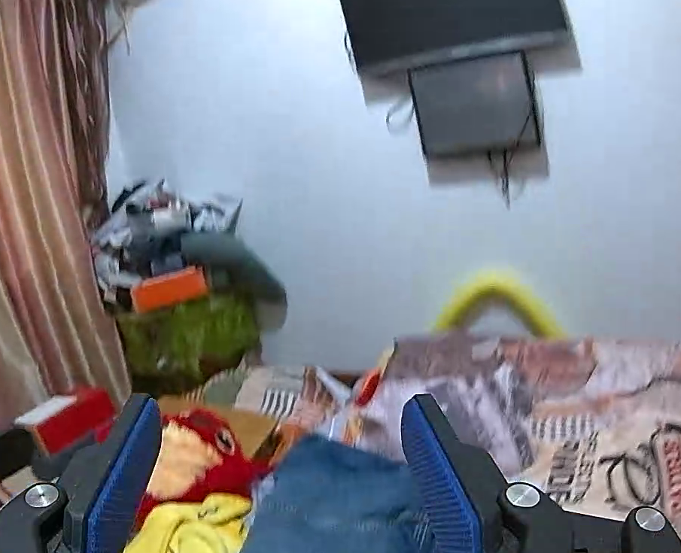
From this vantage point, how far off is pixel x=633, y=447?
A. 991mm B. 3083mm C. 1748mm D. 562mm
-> D. 562mm
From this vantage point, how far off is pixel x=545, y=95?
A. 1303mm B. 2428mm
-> A. 1303mm
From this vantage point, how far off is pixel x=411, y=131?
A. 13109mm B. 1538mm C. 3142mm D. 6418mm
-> B. 1538mm
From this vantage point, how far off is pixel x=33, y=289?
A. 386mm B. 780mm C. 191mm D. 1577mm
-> D. 1577mm
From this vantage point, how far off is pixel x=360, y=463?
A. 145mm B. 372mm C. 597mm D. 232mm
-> C. 597mm
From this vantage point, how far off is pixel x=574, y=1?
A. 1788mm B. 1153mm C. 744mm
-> B. 1153mm
